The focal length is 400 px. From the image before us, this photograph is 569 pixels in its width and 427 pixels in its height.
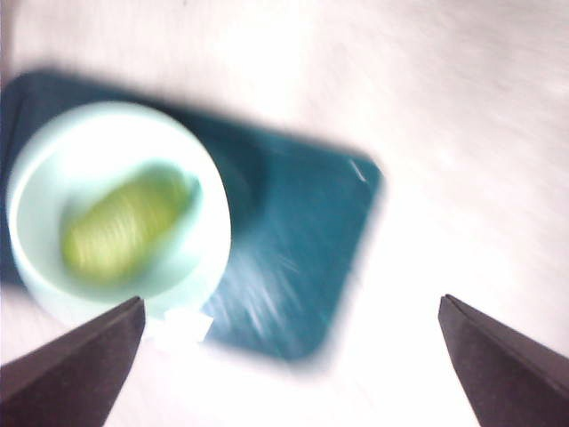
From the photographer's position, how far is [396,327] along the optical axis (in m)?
0.286

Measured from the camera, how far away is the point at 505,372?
90mm

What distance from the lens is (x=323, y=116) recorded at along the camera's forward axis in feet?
0.898

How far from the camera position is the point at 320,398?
290 millimetres

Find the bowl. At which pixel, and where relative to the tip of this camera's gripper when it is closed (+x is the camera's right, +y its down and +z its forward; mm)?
(35, 191), offset (-142, -41, 98)

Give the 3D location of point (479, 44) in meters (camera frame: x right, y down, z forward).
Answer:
(0.126, -0.113, 0.270)

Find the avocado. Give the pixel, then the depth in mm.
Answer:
(124, 228), 228 mm

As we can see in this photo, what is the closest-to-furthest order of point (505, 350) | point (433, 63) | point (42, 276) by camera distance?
point (505, 350) < point (42, 276) < point (433, 63)

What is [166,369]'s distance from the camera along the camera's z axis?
11.32 inches

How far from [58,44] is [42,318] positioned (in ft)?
0.618

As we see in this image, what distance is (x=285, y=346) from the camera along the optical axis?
0.282 m

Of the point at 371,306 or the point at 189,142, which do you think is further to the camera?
the point at 371,306

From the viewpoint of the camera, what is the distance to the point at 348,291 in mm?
284

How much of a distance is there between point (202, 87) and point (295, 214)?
0.351 ft

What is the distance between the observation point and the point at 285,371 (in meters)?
0.288

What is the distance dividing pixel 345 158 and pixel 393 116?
0.044 m

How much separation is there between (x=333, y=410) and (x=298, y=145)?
0.192 metres

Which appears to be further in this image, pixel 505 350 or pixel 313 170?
pixel 313 170

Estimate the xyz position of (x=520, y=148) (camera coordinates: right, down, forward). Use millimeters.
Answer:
(157, -44, 276)
